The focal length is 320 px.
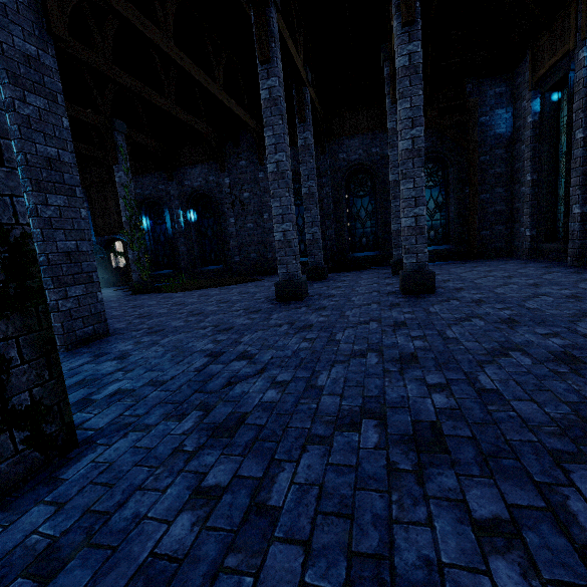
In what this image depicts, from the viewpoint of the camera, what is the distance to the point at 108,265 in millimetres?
19035

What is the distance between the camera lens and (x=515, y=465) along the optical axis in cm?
188

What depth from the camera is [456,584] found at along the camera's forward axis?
50.1 inches

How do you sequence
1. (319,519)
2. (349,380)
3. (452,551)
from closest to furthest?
(452,551), (319,519), (349,380)

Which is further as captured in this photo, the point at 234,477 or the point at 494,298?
the point at 494,298

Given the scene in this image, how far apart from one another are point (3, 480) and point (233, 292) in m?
9.09

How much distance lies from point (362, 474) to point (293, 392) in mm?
1229

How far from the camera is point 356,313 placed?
6.08 m

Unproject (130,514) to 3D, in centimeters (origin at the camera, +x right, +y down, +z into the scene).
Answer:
(-91, 124, 178)

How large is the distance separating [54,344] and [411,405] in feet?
9.22

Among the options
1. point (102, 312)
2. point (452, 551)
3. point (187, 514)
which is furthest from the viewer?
point (102, 312)

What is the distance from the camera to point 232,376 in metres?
3.67

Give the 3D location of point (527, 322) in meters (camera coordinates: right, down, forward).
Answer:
(3.27, 0.41, 4.52)

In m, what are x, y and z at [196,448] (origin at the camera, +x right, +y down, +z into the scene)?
(-0.72, 1.13, 2.34)

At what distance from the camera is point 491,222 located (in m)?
13.6

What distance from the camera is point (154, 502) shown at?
1.85m

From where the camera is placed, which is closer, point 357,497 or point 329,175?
point 357,497

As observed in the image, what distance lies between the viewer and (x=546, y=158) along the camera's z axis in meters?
10.8

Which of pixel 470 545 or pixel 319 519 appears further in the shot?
pixel 319 519

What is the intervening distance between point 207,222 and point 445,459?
16.9 m

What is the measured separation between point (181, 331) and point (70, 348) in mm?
1801

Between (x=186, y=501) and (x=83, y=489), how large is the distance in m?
0.74

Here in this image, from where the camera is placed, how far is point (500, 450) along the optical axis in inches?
79.5
